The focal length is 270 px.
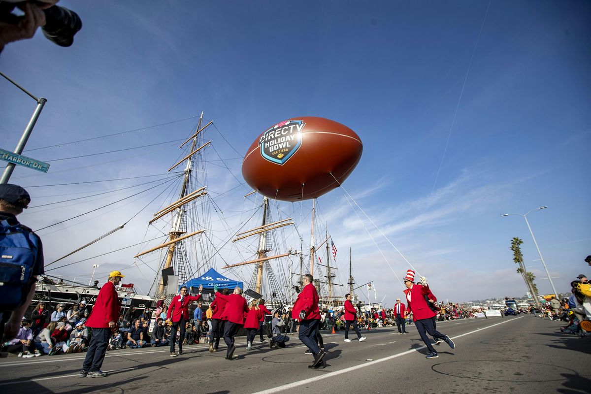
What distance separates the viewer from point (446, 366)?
16.7ft

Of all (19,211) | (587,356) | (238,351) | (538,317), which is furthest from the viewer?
(538,317)

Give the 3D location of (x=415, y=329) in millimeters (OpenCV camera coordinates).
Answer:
(8224, 9069, 18844)

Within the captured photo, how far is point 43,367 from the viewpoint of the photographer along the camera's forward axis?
218 inches

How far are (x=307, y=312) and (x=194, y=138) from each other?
39.9 metres

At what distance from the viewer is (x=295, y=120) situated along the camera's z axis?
1062cm

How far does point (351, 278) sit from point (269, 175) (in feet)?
231

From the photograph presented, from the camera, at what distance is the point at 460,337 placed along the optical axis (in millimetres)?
11375

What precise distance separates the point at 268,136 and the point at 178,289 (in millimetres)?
17595

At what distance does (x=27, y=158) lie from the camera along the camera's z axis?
19.6 feet

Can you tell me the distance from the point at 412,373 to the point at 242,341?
9.95 m

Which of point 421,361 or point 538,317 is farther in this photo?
point 538,317

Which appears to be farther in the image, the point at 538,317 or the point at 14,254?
the point at 538,317

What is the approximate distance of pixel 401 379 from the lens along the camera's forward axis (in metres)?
4.07

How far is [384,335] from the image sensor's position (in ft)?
45.6

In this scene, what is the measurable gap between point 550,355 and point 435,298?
2446mm

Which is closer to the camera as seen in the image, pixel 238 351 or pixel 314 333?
pixel 314 333

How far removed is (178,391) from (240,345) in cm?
765

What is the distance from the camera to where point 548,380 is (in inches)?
148

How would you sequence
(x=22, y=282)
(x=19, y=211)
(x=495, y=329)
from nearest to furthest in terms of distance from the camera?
(x=22, y=282) < (x=19, y=211) < (x=495, y=329)

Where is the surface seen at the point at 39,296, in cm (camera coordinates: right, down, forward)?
(-1605, 626, 1723)

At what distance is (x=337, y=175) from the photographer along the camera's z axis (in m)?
10.9

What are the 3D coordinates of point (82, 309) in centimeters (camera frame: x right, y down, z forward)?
(-1106, 582, 1427)
